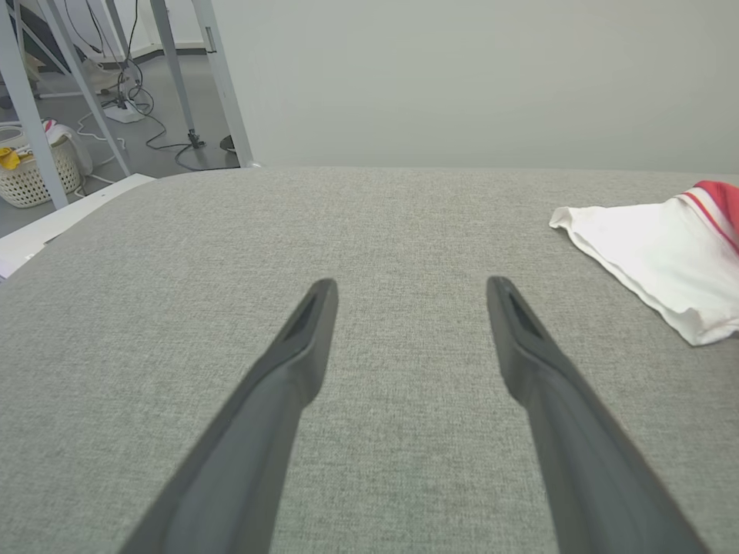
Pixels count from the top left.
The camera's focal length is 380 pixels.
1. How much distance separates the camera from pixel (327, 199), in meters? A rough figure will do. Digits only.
0.30
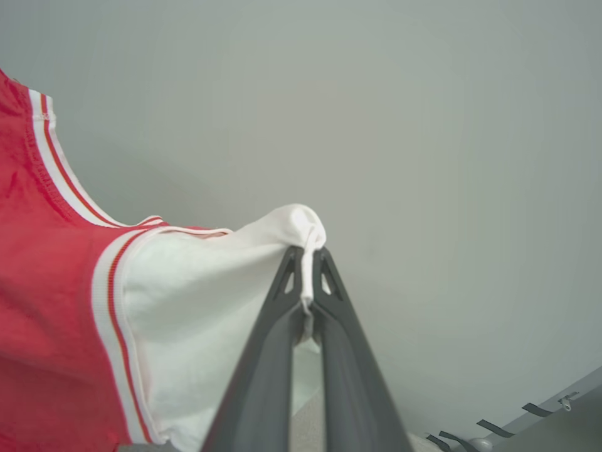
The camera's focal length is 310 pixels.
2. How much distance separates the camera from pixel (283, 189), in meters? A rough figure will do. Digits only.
0.44
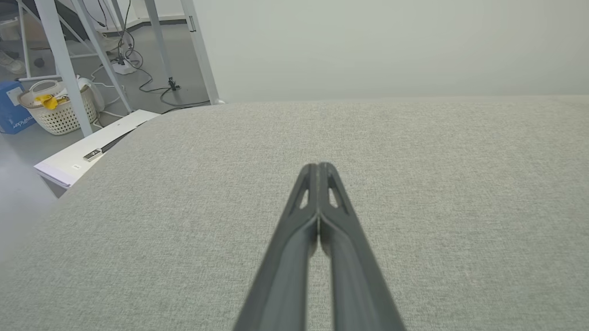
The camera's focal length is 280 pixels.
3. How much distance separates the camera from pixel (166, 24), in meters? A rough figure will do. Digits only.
2.38
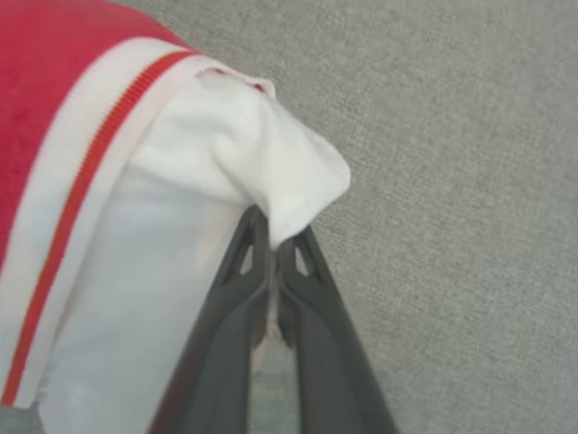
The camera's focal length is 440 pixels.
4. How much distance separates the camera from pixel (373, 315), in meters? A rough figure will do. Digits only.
0.17
